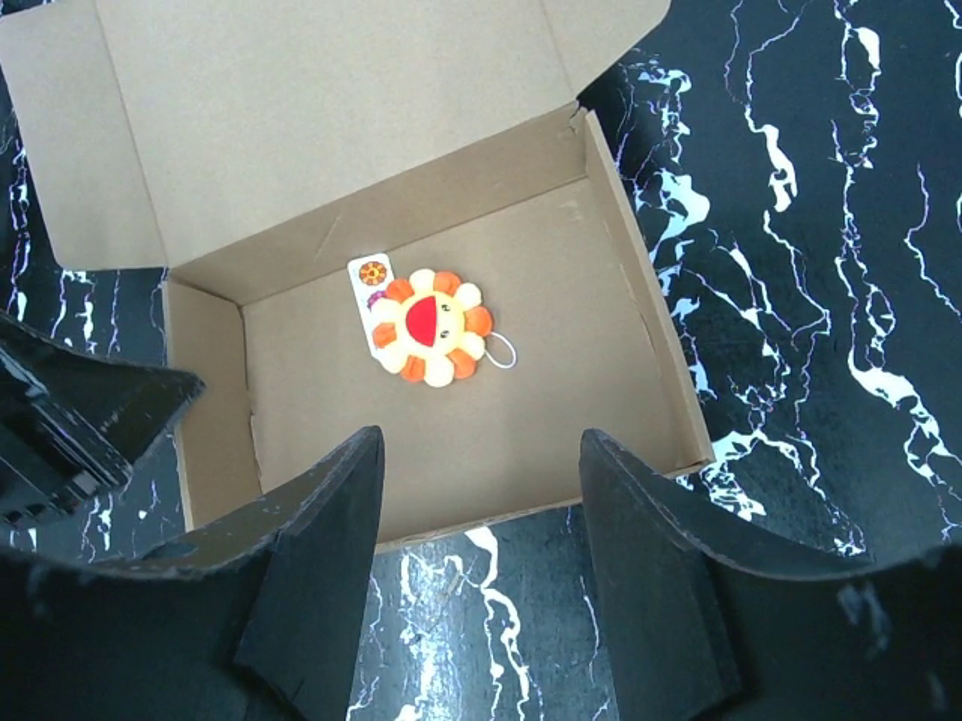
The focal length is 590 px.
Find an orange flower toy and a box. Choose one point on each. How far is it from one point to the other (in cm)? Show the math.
Orange flower toy: at (432, 319), depth ~ 33.2 cm
Box: at (248, 146), depth ~ 32.8 cm
Difference across the image ~ 14.1 cm
Depth difference = 33.2 - 32.8 = 0.4 cm
Straight-line distance = sqrt(difference across the image**2 + depth difference**2) = sqrt(14.1**2 + 0.4**2) = 14.1 cm
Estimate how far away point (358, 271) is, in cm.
37.1
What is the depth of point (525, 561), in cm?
31.7
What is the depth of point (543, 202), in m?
0.353
